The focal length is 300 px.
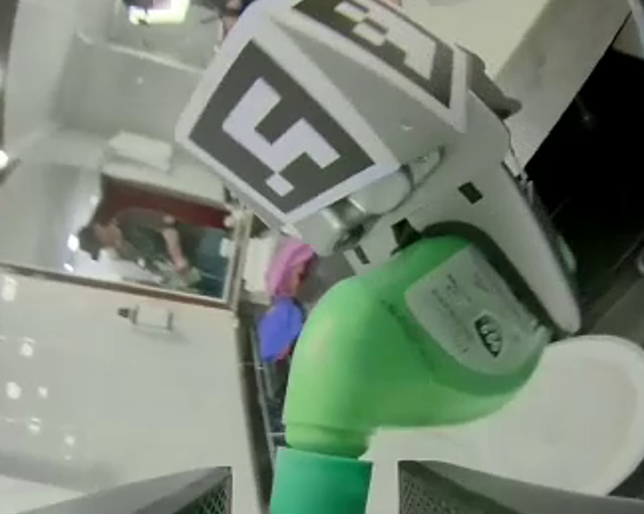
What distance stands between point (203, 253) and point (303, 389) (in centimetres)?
114.8

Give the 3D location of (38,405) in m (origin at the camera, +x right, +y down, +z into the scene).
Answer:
(-0.682, 0.320, 0.492)

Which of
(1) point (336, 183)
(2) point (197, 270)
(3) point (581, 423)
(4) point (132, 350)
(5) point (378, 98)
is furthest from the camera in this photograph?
(2) point (197, 270)

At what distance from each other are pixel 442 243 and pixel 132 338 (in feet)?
3.036

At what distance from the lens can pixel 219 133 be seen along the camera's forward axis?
0.391 ft

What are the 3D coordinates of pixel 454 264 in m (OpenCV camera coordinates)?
(0.060, 0.002, 0.131)

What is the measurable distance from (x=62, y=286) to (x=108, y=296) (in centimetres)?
15.7

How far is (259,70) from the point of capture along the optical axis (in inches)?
3.90

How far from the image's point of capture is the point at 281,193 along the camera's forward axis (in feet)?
0.428

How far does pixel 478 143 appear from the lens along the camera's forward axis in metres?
0.119

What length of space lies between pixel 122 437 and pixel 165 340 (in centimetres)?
33.3

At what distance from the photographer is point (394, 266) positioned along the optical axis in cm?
12.8

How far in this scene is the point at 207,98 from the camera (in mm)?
111

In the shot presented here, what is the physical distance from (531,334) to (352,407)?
0.101 meters

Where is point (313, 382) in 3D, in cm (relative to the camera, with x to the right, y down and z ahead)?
(-0.3, 4.5, 10.1)

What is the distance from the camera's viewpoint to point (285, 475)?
0.088m

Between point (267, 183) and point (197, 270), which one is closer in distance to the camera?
point (267, 183)

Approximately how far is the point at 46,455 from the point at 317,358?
2.560 feet

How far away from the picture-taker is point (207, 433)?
0.664 metres

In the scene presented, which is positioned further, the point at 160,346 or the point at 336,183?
the point at 160,346

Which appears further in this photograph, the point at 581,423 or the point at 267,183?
the point at 581,423

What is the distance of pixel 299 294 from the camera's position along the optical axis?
85.4 centimetres

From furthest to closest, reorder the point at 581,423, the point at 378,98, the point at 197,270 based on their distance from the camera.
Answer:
the point at 197,270 > the point at 581,423 > the point at 378,98
